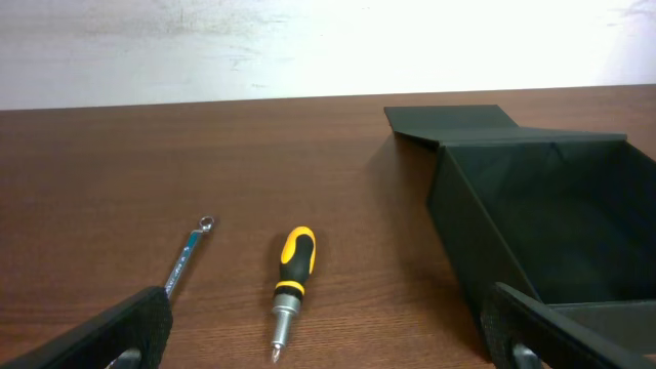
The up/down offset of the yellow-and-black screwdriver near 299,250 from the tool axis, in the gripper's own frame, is 10.8 centimeters down.
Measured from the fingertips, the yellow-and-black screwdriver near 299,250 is 20.1 centimeters away.
